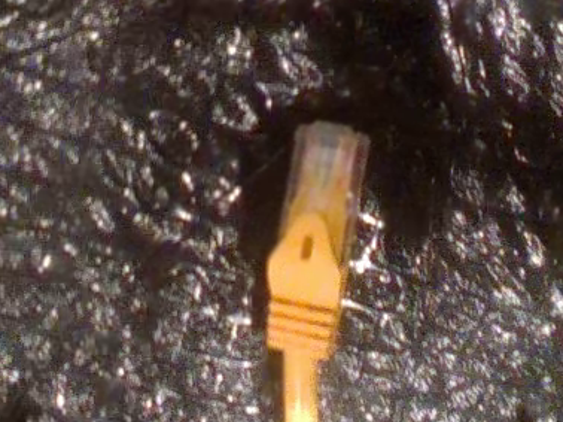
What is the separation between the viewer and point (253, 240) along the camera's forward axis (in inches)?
6.18

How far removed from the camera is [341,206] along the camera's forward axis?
143 millimetres

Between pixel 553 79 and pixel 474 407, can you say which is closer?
pixel 553 79

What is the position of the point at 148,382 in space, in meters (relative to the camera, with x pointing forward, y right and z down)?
(0.164, -0.024, 0.031)

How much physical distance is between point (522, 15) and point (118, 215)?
7.4 centimetres

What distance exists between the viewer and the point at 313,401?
0.513 feet

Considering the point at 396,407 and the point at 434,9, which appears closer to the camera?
the point at 434,9

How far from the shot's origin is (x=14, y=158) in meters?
0.14

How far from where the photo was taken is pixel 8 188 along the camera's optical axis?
0.478ft

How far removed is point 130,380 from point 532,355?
0.253 ft

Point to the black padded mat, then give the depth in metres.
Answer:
(11,152), 0.143 metres

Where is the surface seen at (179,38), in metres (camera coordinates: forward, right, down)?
(0.141, -0.016, -0.027)

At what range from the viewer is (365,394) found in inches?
6.85

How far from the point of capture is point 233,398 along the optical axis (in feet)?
0.55

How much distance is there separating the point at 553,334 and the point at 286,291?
61mm

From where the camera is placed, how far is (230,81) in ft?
0.48

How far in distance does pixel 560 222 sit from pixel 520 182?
0.040 feet
